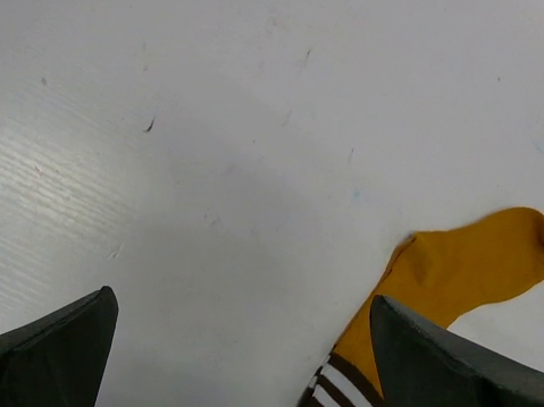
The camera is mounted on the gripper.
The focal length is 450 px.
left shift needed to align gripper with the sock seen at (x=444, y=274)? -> no
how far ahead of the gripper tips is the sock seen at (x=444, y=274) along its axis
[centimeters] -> 16.2
